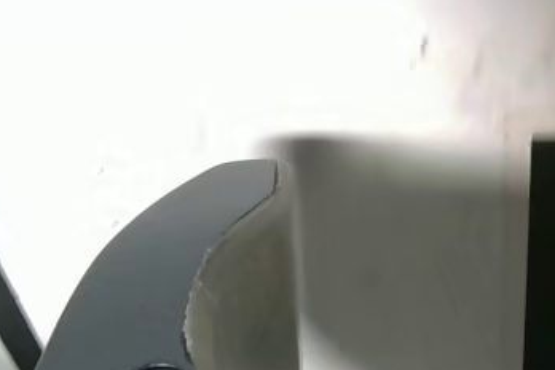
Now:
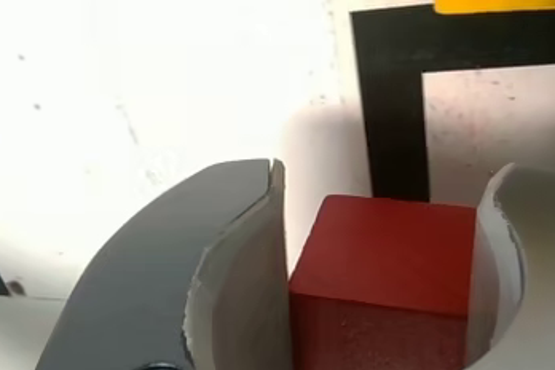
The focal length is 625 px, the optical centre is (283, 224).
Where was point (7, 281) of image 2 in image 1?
out of view
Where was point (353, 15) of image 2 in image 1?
[529, 142]
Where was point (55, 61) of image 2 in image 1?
[144, 168]
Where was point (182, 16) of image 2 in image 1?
[310, 131]
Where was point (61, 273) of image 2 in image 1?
out of view
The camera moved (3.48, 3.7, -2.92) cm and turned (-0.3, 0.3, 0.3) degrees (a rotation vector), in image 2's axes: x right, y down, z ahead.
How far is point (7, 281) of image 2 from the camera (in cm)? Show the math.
Same point in image 1: out of view, so can't triangulate
Estimated depth: about 27.4 cm
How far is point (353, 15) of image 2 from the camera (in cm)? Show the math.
Same point in image 1: (529, 142)
Lens distortion: small
With the camera's turn undone = (529, 142) rotated by (0.3, -0.3, -0.3) degrees = (525, 138)
Parallax in x = 525 - 353 = 172 px
Pixels from centre = 525 - 283 = 242 px
Depth = (focal length * move right - pixels from centre * move ahead) / parallax = (625 * 3.48 - 242 * (-2.92)) / 172 = (2175 - (-706.64)) / 172 = 2881.64 / 172 = 16.8 cm
